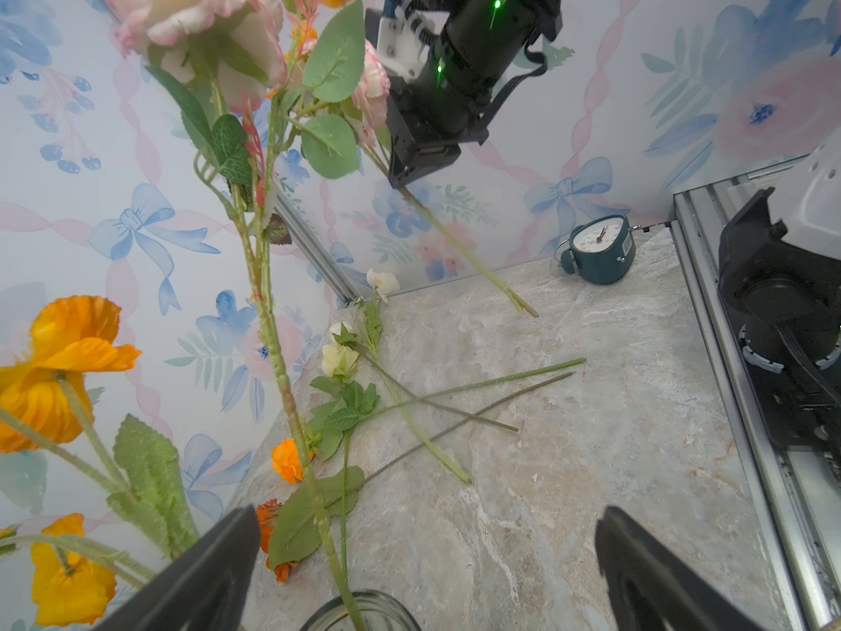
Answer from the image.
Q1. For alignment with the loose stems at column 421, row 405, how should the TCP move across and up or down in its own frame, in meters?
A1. left by 0.01 / down by 0.26

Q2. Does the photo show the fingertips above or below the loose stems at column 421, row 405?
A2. below

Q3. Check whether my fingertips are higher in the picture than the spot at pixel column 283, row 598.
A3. yes

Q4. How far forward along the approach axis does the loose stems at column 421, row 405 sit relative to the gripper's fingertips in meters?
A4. 0.36

